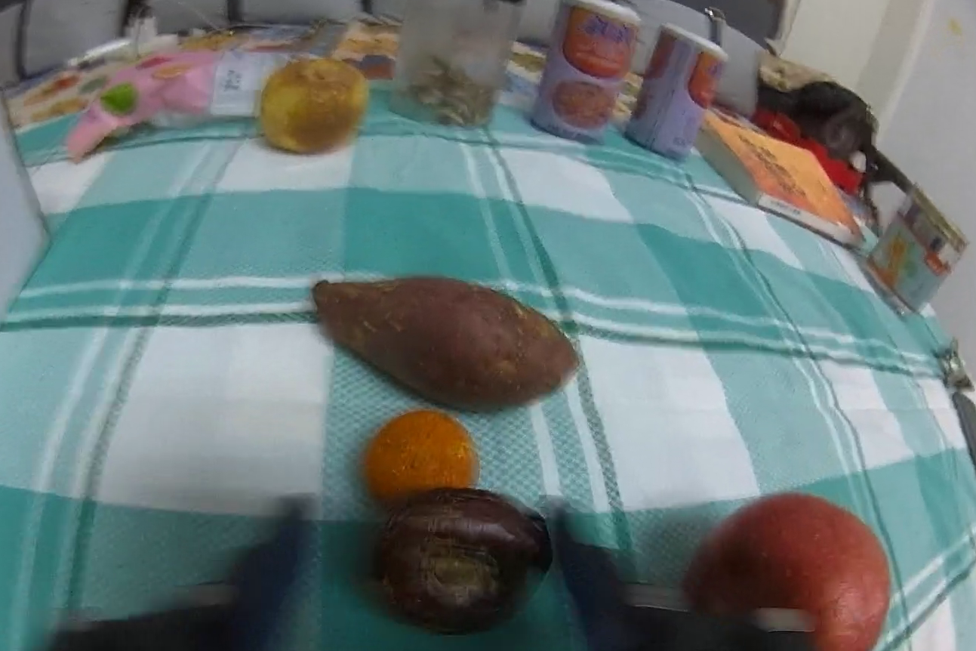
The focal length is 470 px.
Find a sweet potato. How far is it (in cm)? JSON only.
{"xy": [446, 339], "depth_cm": 13.8}
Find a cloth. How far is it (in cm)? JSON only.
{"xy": [694, 306], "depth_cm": 21.3}
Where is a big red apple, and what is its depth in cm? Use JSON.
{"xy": [800, 578], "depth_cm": 7.6}
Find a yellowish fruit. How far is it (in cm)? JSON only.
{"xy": [313, 104], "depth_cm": 22.7}
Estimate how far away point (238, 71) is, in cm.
25.9
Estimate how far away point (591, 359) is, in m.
0.181
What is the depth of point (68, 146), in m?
0.235
